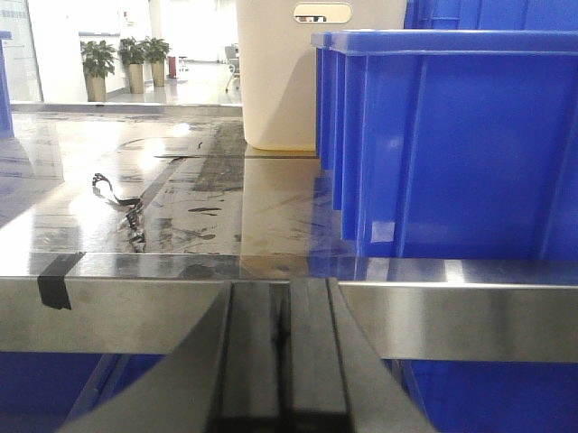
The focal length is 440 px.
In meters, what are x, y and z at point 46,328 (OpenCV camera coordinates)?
(-0.150, 0.084, 0.290)

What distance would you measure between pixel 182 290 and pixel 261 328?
0.202m

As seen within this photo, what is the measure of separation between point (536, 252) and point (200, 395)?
31.6 cm

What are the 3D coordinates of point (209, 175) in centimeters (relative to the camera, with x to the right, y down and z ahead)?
(-8.5, -3.0, 55.5)

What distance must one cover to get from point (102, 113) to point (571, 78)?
94.5 cm

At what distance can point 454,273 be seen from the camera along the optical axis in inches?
11.59

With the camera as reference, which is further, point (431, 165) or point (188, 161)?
point (188, 161)

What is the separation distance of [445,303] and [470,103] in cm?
12.9

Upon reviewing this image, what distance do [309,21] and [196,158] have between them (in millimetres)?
243

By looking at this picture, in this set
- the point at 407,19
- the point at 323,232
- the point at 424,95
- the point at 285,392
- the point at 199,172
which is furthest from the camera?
the point at 407,19

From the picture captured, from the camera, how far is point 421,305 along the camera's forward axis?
28.5 cm

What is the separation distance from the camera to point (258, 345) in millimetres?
87

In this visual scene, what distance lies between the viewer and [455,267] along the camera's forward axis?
0.303 m

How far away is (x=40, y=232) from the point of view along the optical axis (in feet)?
1.283

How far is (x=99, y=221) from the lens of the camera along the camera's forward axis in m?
0.414

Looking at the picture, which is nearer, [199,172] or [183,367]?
[183,367]

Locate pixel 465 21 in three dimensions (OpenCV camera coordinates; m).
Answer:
(0.264, -0.251, 0.625)

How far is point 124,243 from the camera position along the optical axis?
14.55 inches

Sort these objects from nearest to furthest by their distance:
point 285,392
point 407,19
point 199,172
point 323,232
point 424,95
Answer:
point 285,392 < point 424,95 < point 323,232 < point 199,172 < point 407,19

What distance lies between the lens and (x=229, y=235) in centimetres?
38.5

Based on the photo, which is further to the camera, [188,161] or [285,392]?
[188,161]

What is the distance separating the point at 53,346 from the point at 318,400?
277mm

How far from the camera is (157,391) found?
71mm
